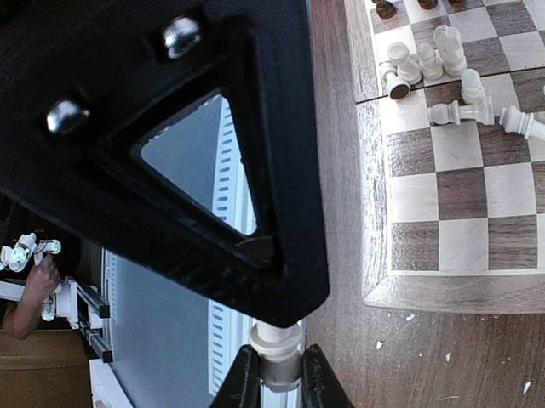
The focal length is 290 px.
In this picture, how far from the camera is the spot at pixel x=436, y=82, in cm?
roughly 16.0 cm
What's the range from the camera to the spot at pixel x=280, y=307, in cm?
roughly 6.4 cm
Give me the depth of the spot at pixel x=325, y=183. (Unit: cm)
roughly 23.9 cm
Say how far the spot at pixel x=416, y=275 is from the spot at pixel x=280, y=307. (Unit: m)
roughly 0.127 m
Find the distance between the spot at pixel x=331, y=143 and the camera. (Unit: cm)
roughly 23.9 cm
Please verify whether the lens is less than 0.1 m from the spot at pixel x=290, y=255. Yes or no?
yes
